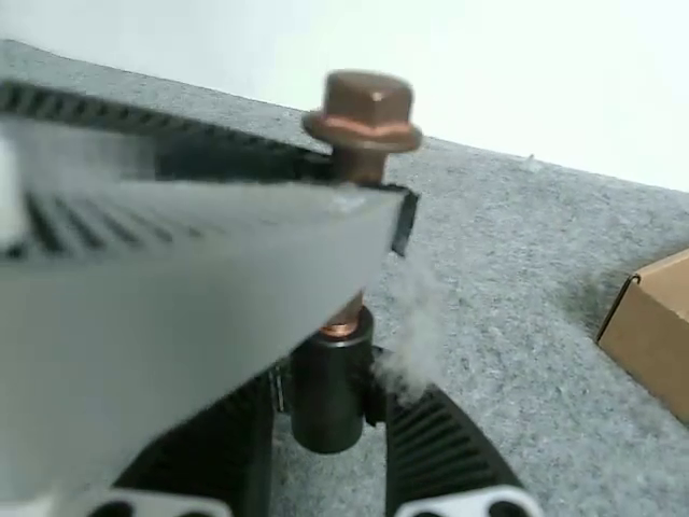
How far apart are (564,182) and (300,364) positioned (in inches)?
13.89

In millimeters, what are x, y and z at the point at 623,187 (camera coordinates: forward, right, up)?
(390, 213, 57)

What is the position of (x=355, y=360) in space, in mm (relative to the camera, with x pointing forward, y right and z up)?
(101, 0, -21)

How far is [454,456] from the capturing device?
86 millimetres

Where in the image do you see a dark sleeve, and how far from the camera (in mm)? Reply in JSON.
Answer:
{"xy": [328, 400], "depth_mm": 105}

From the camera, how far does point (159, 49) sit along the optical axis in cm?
52.7

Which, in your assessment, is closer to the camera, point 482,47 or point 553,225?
point 553,225

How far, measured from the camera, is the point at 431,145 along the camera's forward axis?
0.438m

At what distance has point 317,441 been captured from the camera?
4.47 inches

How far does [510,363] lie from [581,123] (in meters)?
0.243

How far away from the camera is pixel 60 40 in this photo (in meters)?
0.579

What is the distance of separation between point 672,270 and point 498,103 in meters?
0.222

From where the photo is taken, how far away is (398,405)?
10.0 cm

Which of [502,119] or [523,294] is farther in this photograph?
[502,119]

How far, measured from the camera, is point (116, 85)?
520mm

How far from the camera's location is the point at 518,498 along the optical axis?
0.245 ft

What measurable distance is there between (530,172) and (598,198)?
0.056 metres

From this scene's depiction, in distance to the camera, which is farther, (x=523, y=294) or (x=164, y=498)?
(x=523, y=294)
